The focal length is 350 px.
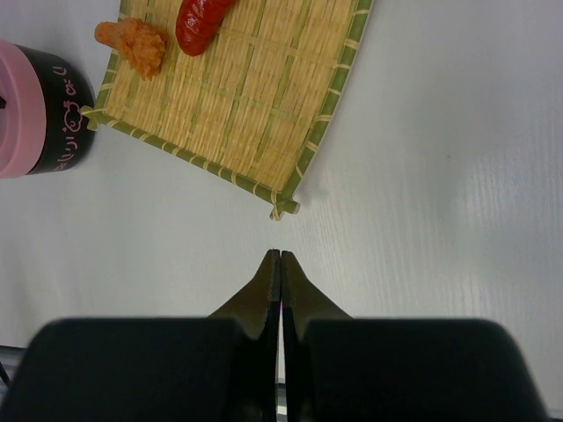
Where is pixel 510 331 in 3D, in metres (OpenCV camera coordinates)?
(0.146, 0.076, 0.220)

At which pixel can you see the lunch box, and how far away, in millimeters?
[66,105], 306 millimeters

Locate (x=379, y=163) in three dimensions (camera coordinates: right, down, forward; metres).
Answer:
(0.065, -0.035, 0.235)

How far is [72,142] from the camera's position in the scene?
1.070ft

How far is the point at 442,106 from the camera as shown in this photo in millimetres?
213

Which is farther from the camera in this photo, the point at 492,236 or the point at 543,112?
the point at 492,236

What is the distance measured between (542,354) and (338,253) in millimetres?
143

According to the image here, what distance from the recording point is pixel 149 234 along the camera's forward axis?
0.339 m

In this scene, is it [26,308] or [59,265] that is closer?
[59,265]

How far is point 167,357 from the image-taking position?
3.2 centimetres

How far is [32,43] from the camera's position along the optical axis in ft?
1.179

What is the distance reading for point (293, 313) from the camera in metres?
0.083

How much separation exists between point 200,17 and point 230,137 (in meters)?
0.087

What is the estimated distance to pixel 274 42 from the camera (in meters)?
0.245

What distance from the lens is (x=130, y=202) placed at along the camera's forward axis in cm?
34.2

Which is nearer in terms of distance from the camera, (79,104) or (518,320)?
(518,320)

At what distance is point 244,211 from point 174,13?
0.169 m

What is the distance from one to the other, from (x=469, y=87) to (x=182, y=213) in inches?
9.64
